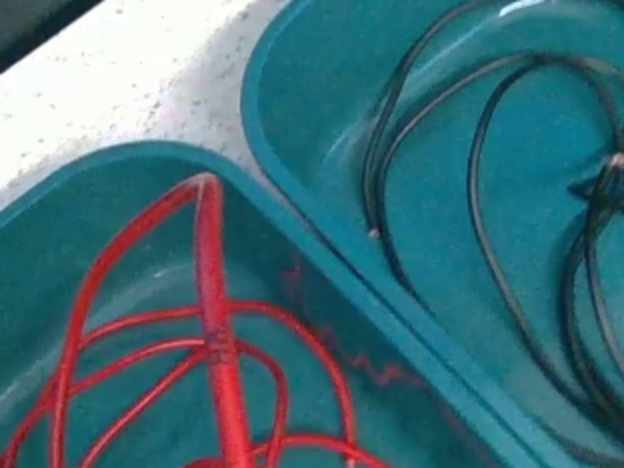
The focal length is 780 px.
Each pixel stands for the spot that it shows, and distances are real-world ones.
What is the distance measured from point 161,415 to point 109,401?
0.068ft

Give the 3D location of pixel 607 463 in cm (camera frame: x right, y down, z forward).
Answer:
(8.6, 6.7, 23.4)

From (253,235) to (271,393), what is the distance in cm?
5.5

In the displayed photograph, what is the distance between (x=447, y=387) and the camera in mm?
189

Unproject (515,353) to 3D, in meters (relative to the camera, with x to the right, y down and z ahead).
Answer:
(0.064, 0.038, 0.254)

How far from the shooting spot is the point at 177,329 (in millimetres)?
277

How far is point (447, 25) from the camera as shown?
0.303 meters

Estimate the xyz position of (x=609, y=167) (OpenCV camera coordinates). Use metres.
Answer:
(0.098, -0.022, 0.270)

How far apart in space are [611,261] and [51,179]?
0.183 metres

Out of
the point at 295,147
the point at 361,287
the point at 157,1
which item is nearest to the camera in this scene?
the point at 361,287

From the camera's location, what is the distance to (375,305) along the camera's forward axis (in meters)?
0.202

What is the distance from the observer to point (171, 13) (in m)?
0.355

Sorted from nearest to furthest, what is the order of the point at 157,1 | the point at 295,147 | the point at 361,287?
the point at 361,287
the point at 295,147
the point at 157,1

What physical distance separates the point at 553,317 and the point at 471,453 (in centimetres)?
7.4

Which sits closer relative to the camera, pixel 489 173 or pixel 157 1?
pixel 489 173

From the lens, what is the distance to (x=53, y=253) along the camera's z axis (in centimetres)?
25.2

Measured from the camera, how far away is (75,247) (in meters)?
0.257

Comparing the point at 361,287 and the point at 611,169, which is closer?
the point at 361,287

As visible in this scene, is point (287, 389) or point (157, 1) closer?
point (287, 389)

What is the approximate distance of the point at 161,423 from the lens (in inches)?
10.30

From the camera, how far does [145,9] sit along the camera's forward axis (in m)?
0.358

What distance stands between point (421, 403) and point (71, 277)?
0.418 feet

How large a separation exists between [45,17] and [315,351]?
21.6 centimetres
